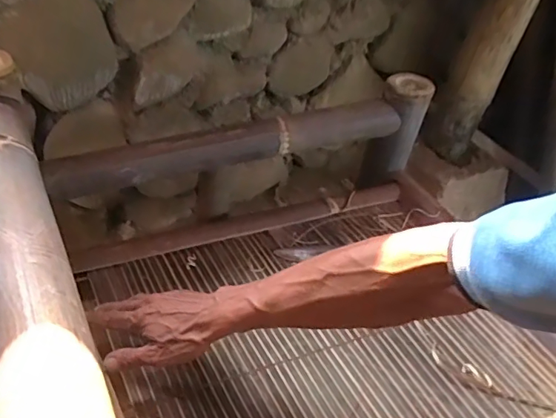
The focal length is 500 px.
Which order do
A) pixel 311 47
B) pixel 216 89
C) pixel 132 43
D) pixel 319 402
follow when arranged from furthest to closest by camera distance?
pixel 311 47, pixel 216 89, pixel 132 43, pixel 319 402

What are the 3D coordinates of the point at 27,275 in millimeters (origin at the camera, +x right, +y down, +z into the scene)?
(-181, 47, 337)

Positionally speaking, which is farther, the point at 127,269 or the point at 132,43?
the point at 132,43

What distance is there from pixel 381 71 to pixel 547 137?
432mm

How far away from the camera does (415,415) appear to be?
0.579 metres

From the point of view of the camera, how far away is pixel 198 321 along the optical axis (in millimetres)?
494

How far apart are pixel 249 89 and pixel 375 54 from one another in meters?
0.358

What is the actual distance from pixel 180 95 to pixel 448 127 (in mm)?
654

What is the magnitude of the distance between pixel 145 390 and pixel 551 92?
3.757ft

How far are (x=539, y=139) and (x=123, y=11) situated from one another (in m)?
1.032

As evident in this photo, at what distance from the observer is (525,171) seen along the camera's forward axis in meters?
1.415

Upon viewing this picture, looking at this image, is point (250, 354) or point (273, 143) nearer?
point (250, 354)

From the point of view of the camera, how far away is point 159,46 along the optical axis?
3.268ft

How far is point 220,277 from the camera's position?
71.1cm

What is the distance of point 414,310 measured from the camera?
436 mm

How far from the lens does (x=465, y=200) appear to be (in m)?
1.291

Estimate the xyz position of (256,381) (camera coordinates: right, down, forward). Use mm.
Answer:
(-26, 206, 575)

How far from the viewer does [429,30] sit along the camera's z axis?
136.3 cm

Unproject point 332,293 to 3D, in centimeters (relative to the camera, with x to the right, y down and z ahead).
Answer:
(4.7, 7.6, 44.7)

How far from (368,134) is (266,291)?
1.527 feet

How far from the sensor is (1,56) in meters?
0.555

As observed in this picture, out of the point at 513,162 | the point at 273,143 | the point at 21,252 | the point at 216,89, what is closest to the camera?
the point at 21,252
